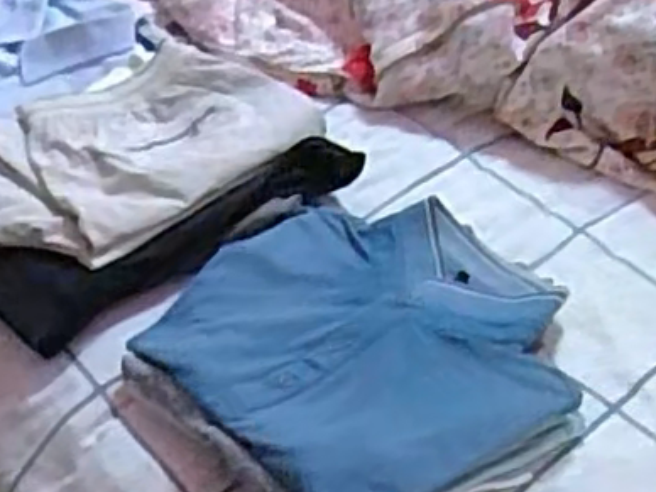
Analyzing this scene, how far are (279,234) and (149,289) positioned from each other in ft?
0.402

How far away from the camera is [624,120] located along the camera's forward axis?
1.044m

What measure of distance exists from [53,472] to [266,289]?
22.1 centimetres

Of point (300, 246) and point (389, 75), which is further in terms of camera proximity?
point (389, 75)

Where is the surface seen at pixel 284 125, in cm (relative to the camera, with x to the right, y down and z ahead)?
(-4.1, -11.6, 103.0)

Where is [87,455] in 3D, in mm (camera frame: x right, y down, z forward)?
(-188, 164, 846)

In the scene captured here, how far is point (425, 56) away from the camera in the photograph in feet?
3.600

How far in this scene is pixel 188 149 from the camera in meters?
1.007

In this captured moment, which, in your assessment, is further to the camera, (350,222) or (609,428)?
(350,222)

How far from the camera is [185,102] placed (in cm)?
106.7

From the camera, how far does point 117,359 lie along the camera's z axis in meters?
0.884

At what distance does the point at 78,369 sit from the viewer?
35.05 inches

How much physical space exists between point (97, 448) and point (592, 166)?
545 millimetres

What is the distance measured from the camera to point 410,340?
83.0 cm

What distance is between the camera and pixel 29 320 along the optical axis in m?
0.931

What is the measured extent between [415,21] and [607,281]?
0.358m

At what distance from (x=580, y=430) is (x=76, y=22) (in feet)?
2.363

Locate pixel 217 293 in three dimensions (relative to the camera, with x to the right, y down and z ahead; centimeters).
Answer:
(-9.1, 3.9, 89.1)

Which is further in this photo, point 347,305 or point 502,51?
point 502,51

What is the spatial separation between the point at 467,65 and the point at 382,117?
0.120 m

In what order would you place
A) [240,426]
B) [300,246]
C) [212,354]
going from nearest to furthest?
[240,426]
[212,354]
[300,246]

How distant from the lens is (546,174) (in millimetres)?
1046

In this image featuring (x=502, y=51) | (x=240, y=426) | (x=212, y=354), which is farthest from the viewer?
(x=502, y=51)
